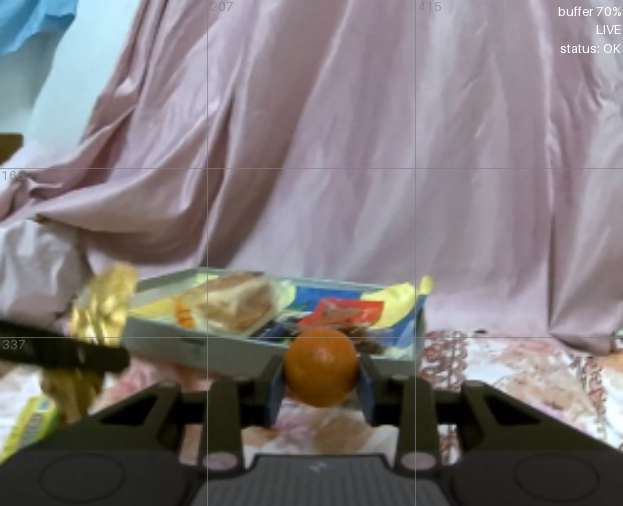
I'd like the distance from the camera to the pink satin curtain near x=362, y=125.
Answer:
approximately 52.5 centimeters
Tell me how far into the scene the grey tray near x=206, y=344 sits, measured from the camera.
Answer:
approximately 23.5 centimeters
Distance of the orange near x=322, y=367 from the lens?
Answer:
approximately 12.1 centimeters
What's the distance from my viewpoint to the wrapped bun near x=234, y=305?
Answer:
approximately 26.7 centimeters
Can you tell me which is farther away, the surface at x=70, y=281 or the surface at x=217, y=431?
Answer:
the surface at x=70, y=281
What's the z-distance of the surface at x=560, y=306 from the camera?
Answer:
approximately 44.3 centimeters
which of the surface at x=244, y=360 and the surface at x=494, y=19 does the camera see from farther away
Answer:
the surface at x=494, y=19
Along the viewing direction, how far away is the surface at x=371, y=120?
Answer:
approximately 50.9 centimeters
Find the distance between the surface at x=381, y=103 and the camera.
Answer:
approximately 48.9 centimeters
